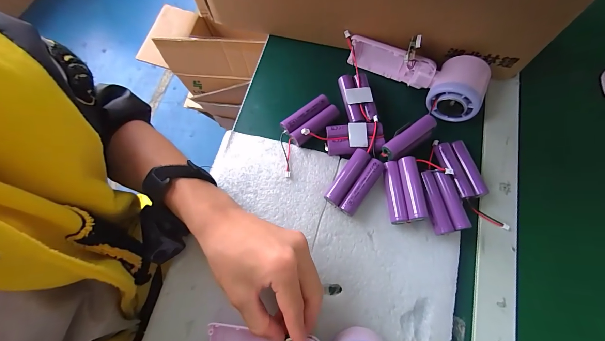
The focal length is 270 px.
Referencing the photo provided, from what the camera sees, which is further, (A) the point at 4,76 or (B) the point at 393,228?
(B) the point at 393,228

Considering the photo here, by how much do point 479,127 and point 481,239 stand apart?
0.139 m

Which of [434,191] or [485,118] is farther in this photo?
[485,118]

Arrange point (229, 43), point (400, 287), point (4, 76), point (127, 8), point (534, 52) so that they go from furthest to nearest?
point (127, 8) > point (229, 43) > point (534, 52) > point (400, 287) > point (4, 76)

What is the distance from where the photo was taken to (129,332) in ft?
0.989

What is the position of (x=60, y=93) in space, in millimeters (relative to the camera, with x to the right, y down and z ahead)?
(-176, -56, 196)

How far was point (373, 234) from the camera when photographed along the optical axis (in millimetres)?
285

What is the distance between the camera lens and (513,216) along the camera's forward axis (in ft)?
0.969

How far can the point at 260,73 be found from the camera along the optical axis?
0.356 metres

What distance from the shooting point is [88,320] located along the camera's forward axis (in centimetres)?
24.1

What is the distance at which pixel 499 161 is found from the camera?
32.3 centimetres

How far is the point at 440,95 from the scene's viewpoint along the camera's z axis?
0.305m

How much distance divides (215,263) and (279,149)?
0.476ft

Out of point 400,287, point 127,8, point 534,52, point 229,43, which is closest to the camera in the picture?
point 400,287

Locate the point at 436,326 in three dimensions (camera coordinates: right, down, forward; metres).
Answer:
(0.127, 0.148, 0.255)

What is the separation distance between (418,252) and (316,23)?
28.7cm

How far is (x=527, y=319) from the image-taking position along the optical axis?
554mm

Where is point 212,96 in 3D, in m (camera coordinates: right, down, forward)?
(-0.245, -0.203, 0.736)

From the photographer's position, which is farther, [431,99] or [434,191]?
[431,99]

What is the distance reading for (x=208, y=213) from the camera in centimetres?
23.3

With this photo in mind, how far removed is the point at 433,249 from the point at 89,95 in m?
0.366

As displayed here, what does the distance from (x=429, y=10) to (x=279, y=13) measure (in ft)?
0.556

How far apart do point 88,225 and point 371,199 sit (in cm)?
25.6
